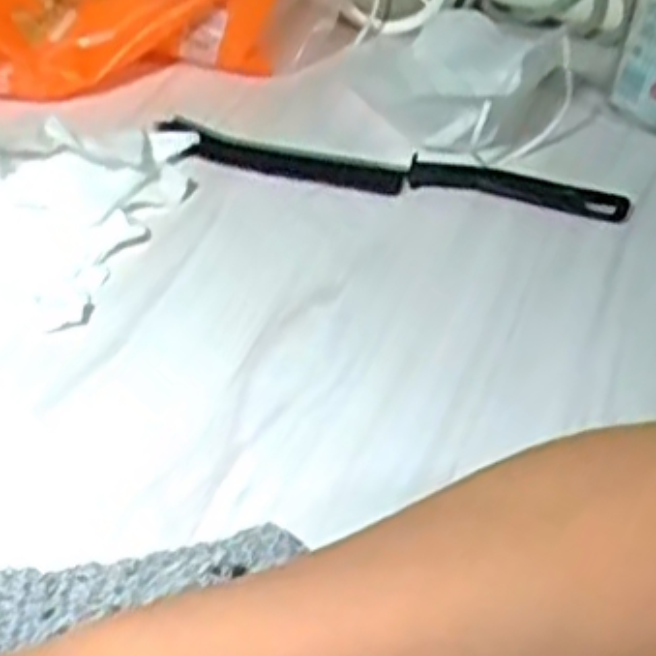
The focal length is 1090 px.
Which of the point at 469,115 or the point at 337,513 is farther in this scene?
the point at 469,115

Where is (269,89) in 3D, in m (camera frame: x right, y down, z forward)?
(-0.032, -0.131, 0.602)

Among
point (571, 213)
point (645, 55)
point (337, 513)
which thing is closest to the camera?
point (337, 513)

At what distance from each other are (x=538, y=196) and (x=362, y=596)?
0.31m

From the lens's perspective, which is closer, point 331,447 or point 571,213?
point 331,447

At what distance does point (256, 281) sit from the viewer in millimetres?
458

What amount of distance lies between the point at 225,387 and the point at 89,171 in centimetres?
15.5

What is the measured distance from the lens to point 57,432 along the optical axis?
381 millimetres

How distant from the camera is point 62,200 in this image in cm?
47.8

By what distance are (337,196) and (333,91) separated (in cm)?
9.3

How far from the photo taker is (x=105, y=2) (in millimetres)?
580

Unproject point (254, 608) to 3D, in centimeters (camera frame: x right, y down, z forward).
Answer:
(-1.8, 6.7, 25.8)

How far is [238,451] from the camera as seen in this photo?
374mm

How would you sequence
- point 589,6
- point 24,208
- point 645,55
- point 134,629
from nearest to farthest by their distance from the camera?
point 134,629 < point 24,208 < point 645,55 < point 589,6

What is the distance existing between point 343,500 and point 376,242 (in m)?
0.17

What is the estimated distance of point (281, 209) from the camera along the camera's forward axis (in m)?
0.50

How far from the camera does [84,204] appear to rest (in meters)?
0.48

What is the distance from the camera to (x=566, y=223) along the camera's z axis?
524mm

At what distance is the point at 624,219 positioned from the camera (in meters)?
0.53

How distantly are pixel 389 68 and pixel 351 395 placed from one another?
0.27 meters

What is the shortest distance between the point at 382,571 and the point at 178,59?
0.42 metres

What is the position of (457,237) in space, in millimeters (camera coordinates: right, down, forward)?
(62, -43, 520)

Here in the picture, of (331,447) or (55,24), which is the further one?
(55,24)
